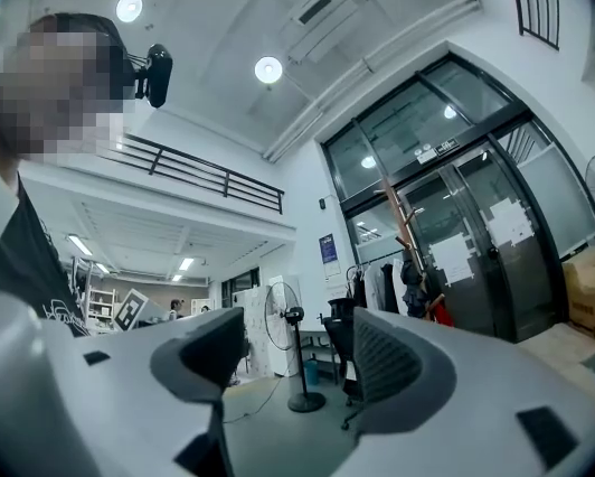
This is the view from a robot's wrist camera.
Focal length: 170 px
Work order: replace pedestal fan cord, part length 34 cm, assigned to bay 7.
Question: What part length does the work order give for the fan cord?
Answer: The work order gives a part length of 34 cm.

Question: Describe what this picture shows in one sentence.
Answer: A wide-angle view past two dark gripper fingers shows a high-ceilinged indoor workspace with a standing fan, hanging clothes, glass doors, an upper railing and a person with a blurred face at the left.

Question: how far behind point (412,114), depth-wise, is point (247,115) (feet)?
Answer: 3.5

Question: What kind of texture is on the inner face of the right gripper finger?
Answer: A fine ridged or grid-like texture

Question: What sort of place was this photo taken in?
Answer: It was taken indoors, in a workshop or office-like space with white walls and a high ceiling.

